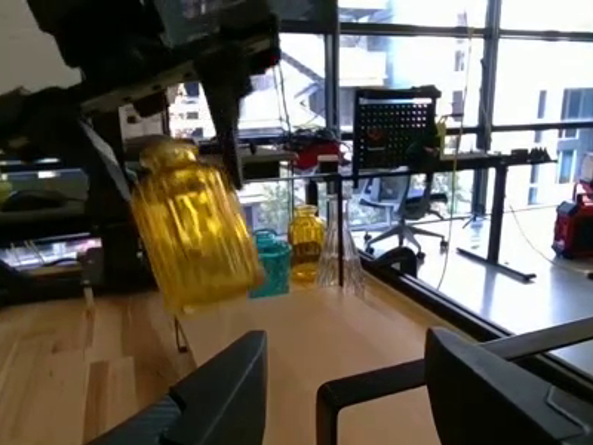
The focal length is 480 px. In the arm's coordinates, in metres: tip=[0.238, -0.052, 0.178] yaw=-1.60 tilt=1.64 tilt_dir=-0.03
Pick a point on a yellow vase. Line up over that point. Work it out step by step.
Yellow vase: at (186, 206)
Spot straight below the gripper: below the image
Error right in the image ≈ -0.076 m
Error up in the image ≈ 0.169 m
Image right, in the arm's axes = (cos(yaw), sin(yaw)) = (cos(-1.60), sin(-1.60)) = (-0.029, -1.000)
Image up, in the arm's axes = (-sin(yaw), cos(yaw)) = (1.000, -0.029)
Move = error right · image right + error up · image up = -0.076 · (-0.029, -1.000) + 0.169 · (1.000, -0.029) = (0.171, 0.071) m
Target = tip + move = (0.238, -0.052) + (0.171, 0.071) = (0.409, 0.019) m
Length of the move = √(0.171² + 0.071²) = 0.185 m
Lined up to begin with (within 0.02 m)? 0.185 ≥ 0.02, so no
